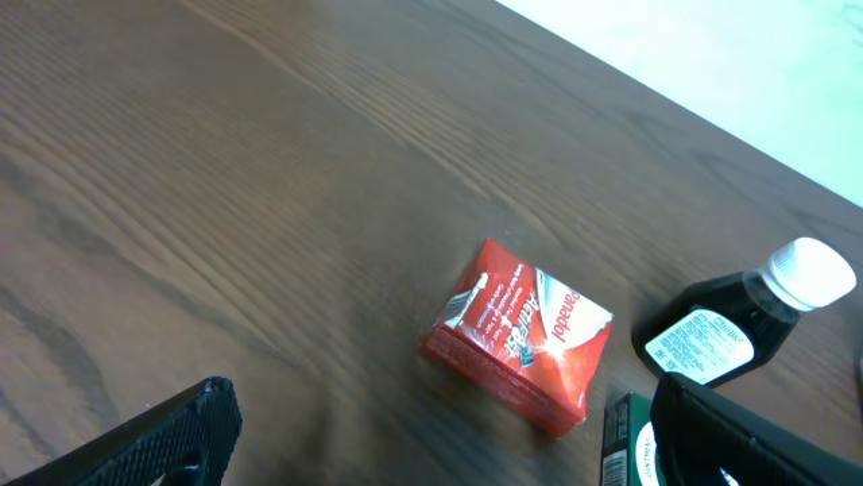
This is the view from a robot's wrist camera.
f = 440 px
To hold on to the bottle near (x=735, y=324) for as long as possible while panning, which way should the camera go, left or right?
right
Which side of the gripper, from the camera's view, would an incorrect description put the bottle near (x=735, y=324) on, left or right?
left
